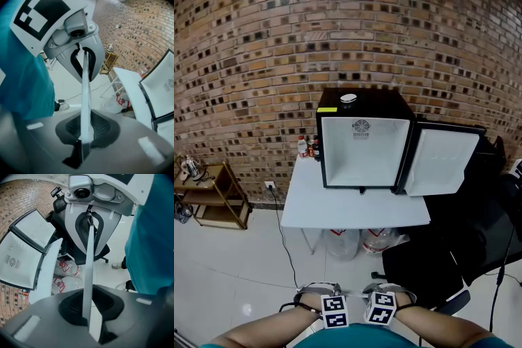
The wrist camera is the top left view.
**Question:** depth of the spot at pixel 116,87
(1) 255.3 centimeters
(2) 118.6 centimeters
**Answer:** 2

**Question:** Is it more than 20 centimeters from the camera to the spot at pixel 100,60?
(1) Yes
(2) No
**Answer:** 2

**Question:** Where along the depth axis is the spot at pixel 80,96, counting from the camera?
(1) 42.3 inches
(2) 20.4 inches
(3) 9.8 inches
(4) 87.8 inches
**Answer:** 1

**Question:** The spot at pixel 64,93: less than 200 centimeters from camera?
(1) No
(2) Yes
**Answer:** 2

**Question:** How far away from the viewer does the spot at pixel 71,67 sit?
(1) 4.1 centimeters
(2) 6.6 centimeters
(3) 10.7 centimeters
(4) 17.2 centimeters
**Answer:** 3

